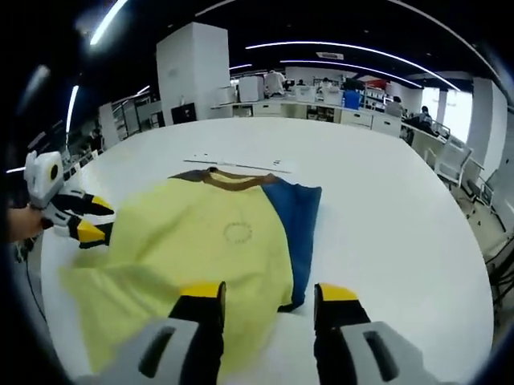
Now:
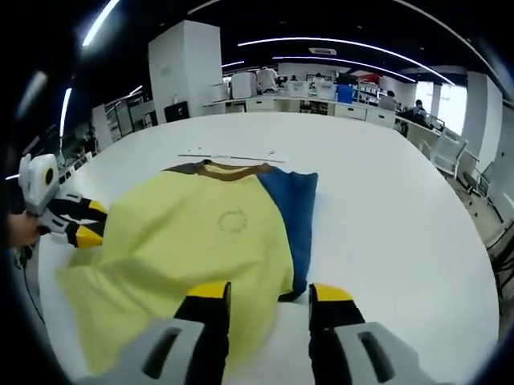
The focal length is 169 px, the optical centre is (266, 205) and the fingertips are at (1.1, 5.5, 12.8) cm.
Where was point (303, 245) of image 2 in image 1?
[304, 257]
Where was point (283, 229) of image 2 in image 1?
[285, 242]
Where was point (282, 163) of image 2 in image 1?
[287, 173]
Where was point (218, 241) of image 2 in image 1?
[223, 250]
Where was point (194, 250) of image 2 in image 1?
[200, 259]
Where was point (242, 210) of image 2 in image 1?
[246, 222]
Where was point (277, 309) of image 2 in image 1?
[277, 319]
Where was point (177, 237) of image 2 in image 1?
[183, 245]
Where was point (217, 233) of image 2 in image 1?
[222, 242]
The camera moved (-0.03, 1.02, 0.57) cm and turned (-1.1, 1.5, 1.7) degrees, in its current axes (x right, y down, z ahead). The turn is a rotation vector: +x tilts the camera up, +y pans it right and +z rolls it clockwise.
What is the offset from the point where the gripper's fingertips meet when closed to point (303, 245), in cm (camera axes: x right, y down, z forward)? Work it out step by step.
In image 1: (304, 257)
Lens distortion: small
Without the rotation = (304, 257) rotated by (1.1, -1.5, -1.7) degrees = (301, 252)
Disparity in y = 252 - 245 = 7 px, too small to triangulate
Estimated depth ~ 15.0 cm
Right of the camera ~ 3.4 cm
Down from the camera ~ 3.7 cm
Offset = (right, down, depth) - fingertips = (3.4, 3.7, 15.0) - (1.1, 5.5, 12.8) = (2.3, -1.8, 2.2) cm
If I closed now, would that point be between the fingertips? no
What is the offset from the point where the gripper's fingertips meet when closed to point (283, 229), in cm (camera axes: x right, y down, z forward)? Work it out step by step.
In image 1: (285, 242)
Lens distortion: small
Without the rotation = (285, 242) rotated by (1.1, -1.5, -1.7) degrees = (281, 238)
Disparity in y = 238 - 229 = 9 px, too small to triangulate
Estimated depth ~ 16.9 cm
Right of the camera = (x - centre x) * depth / focal length = (283 - 266) * 16.9 / 169 = 1.7 cm
Down from the camera = (y - centre y) * depth / focal length = (229 - 205) * 16.9 / 169 = 2.4 cm
Offset = (right, down, depth) - fingertips = (1.7, 2.4, 16.9) - (1.1, 5.5, 12.8) = (0.6, -3.1, 4.1) cm
If I closed now, would that point be between the fingertips? no
